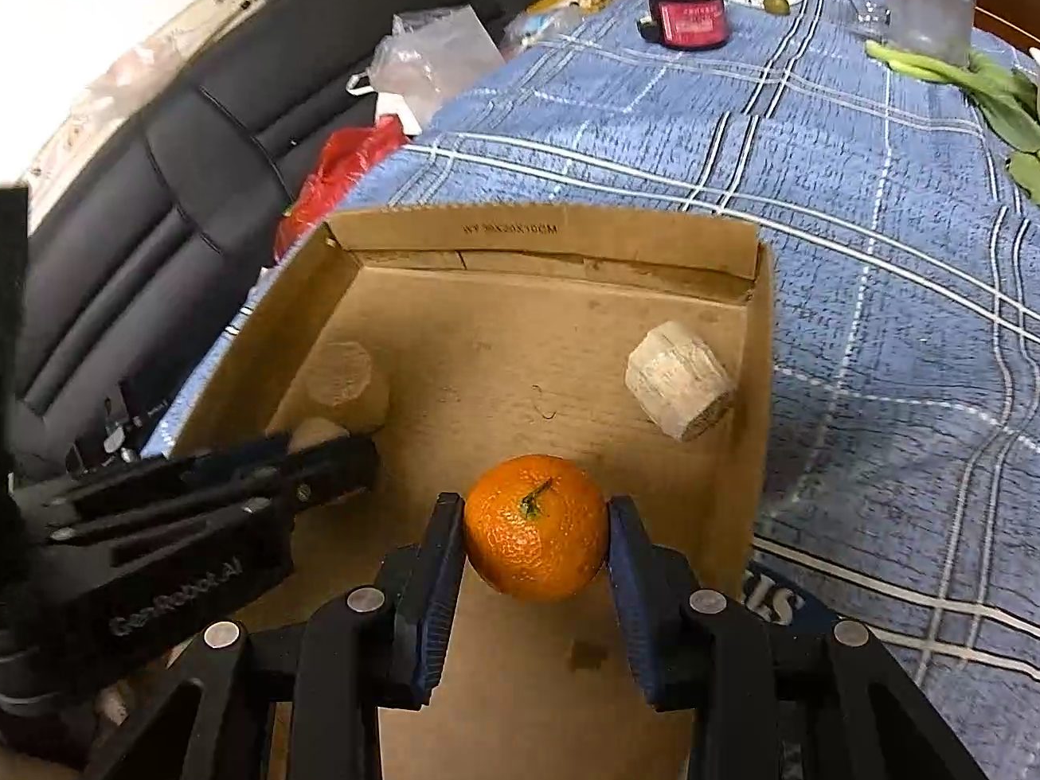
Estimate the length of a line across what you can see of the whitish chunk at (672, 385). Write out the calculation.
True size ≈ 2.8 cm
Edge pixels: (641, 408), (714, 355)
Size in the image = √((714 − 641)² + (408 − 355)²) = 90 px
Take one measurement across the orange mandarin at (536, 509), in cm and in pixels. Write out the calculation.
True size ≈ 3.5 cm
Edge pixels: (536, 454), (536, 602)
Size in the image = 602 − 454 = 148 px
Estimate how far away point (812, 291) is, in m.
0.168
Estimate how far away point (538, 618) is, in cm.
13.6
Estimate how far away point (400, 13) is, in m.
0.784
